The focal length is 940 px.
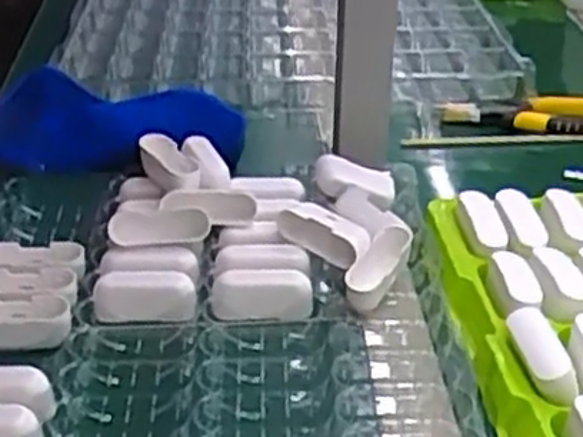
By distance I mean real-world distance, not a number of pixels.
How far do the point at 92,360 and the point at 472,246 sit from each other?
0.882ft

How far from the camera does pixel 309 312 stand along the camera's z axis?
0.596 m

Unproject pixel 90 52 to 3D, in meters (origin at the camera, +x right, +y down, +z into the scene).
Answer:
(-0.206, -0.171, 0.989)

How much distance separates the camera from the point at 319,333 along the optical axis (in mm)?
584

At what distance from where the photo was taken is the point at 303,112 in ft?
2.872

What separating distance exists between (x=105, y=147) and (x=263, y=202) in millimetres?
175

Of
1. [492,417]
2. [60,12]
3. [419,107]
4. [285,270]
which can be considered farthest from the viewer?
[60,12]

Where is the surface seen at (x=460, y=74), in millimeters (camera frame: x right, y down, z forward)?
(163, -138, 903)

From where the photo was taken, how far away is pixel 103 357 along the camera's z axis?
1.862 feet

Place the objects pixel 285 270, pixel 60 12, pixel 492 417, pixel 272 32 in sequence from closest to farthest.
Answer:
pixel 492 417 → pixel 285 270 → pixel 272 32 → pixel 60 12

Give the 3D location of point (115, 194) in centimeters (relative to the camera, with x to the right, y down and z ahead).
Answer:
(-12.9, -1.7, 69.9)

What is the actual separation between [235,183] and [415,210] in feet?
0.433

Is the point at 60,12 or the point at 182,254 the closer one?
the point at 182,254

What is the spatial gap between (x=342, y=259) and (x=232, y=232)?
0.263 ft

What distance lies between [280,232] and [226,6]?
0.554 meters

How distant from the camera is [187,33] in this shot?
3.381 ft

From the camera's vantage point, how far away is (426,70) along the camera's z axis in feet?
3.051

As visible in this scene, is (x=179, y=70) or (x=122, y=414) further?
(x=179, y=70)

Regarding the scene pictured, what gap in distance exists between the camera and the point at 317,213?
644mm

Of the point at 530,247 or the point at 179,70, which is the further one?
the point at 179,70

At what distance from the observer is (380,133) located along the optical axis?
93.4 centimetres

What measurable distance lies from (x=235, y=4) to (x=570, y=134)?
1.476ft

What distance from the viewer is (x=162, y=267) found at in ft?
2.024
